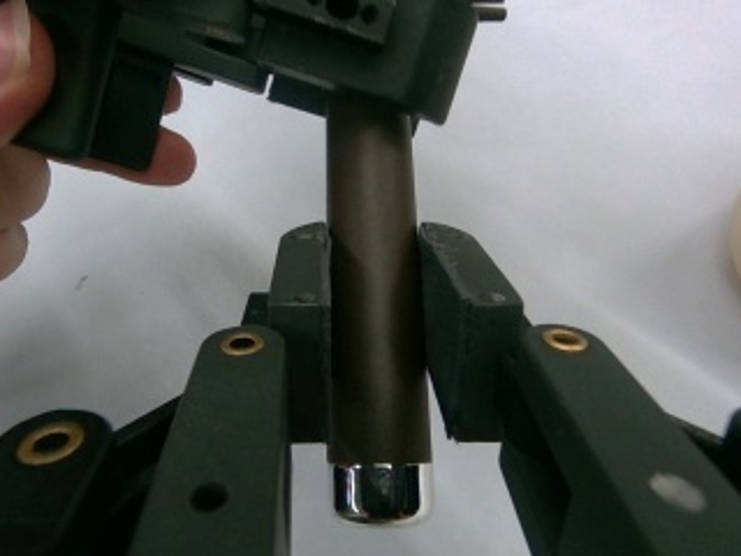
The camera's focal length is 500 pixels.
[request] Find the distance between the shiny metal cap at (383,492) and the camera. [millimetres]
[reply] 86 mm.
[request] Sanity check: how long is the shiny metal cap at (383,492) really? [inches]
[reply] 0.7 in.
